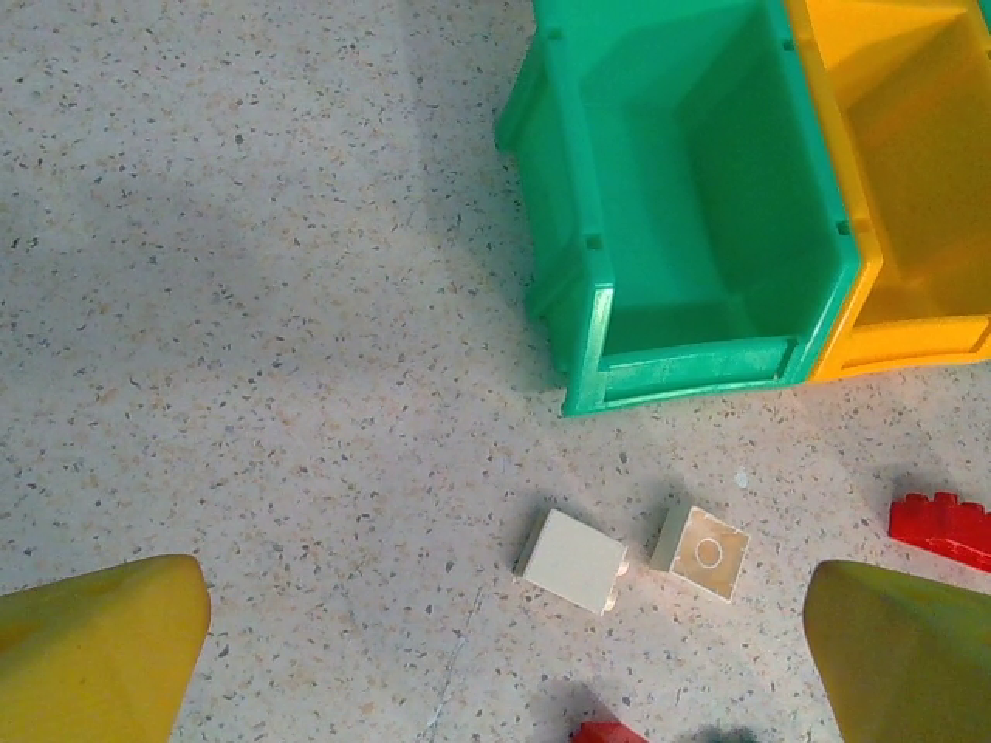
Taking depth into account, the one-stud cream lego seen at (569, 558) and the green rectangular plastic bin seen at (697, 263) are 7 inches apart.
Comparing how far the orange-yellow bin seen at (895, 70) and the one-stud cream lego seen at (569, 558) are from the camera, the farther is the orange-yellow bin.
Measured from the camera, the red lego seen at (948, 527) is 11 inches away.
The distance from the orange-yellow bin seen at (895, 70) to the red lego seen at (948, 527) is 10 inches.
